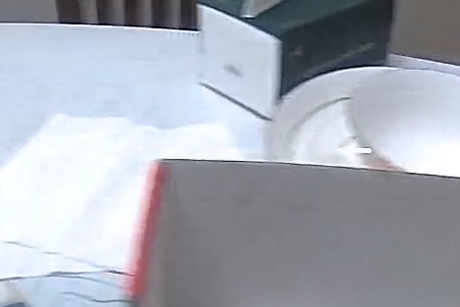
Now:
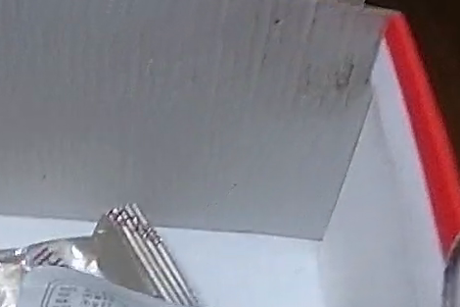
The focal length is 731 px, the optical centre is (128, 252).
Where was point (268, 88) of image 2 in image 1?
out of view
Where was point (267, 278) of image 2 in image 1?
out of view
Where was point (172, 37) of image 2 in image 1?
out of view
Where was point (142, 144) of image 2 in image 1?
out of view
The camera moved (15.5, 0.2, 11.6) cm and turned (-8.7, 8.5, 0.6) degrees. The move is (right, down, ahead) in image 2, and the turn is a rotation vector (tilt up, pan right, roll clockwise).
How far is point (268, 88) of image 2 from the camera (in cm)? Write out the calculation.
Match in image 1: out of view, so can't triangulate
Depth by eye ≈ 22.4 cm
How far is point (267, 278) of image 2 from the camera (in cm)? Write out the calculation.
Match in image 1: out of view, so can't triangulate
Depth by eye ≈ 26.7 cm
